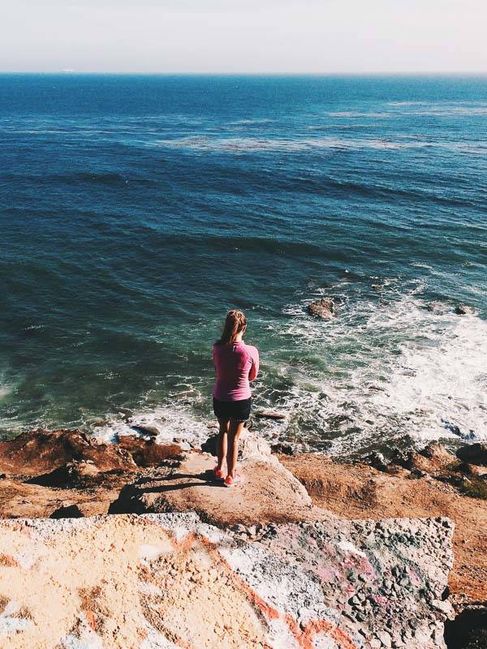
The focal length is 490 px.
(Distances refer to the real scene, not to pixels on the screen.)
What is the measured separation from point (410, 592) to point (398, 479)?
8631 millimetres

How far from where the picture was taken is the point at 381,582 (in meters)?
7.37

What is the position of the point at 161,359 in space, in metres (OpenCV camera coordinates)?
(-4.26, 1.83, 25.41)

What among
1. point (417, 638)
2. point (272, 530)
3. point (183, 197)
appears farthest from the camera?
point (183, 197)

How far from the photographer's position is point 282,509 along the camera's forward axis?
916cm

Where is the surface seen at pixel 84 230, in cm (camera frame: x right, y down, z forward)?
(-1380, -815, 4275)

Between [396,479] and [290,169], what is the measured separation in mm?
53564

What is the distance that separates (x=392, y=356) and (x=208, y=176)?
1644 inches

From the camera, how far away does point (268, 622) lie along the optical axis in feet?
21.1

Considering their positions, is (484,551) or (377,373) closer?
(484,551)

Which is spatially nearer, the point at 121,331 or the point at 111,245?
the point at 121,331

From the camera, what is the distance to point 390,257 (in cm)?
3803

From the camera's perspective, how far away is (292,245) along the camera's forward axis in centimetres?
4003

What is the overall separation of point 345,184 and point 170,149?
32551 mm

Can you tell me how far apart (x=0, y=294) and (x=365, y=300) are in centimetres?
2334

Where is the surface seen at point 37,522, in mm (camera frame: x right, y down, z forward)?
(-3184, 3058, 7605)

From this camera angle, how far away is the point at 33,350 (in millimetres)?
25891

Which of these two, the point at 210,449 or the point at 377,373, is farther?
the point at 377,373

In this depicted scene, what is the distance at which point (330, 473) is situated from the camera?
15.1 meters

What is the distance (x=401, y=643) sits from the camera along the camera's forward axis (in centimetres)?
668

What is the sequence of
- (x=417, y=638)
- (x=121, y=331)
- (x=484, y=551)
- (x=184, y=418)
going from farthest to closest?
(x=121, y=331)
(x=184, y=418)
(x=484, y=551)
(x=417, y=638)

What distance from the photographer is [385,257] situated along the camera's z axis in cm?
3806

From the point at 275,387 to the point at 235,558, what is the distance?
626 inches
